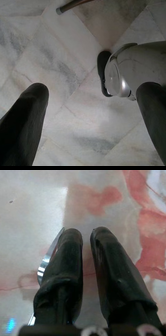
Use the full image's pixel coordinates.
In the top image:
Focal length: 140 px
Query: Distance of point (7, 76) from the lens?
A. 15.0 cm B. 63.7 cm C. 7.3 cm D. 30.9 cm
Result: B
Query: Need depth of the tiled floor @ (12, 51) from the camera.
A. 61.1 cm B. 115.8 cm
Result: A
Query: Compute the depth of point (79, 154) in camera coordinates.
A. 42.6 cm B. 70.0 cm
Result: B
